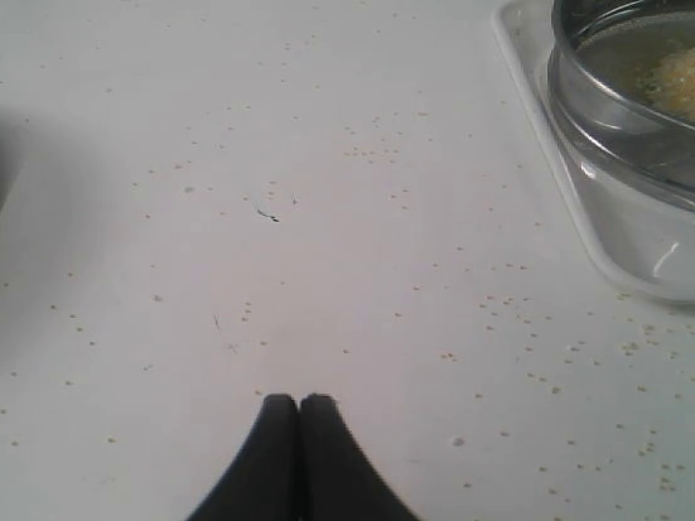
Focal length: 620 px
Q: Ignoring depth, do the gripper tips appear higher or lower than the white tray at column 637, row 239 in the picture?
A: lower
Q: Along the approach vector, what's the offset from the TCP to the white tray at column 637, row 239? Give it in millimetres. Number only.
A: 184
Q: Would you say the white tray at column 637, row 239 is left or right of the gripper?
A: right
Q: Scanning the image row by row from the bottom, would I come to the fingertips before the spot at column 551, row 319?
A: yes
